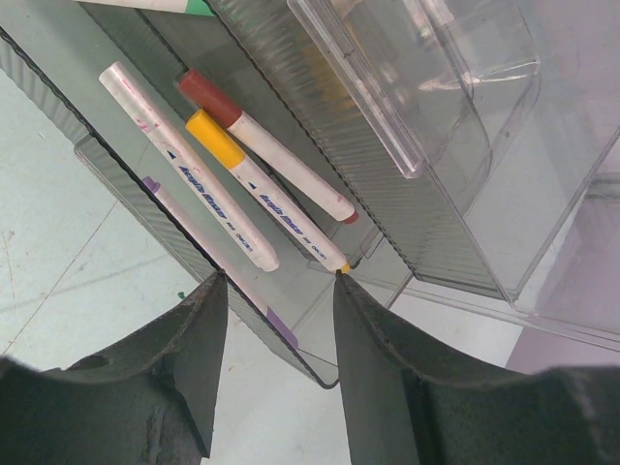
how far away is pixel (522, 27) from pixel (201, 164)
[metres] Round it. -> 0.21 metres
Estimate, in the real 3D scene, the distance from pixel (338, 415) to pixel (186, 19). [metres] Round it. -> 0.31 metres
By how much does the camera's distance to pixel (550, 271) exceed its distance to pixel (522, 27)? [metres] Round it. -> 0.28 metres
Is the camera closer to pixel (201, 164) than to pixel (338, 415)? Answer yes or no. -> yes
What's the distance from my viewpoint to pixel (288, 75)? [metres] Round it. -> 0.15 metres
Camera-to-pixel (186, 19) range? [metres] Round it. -> 0.19 metres
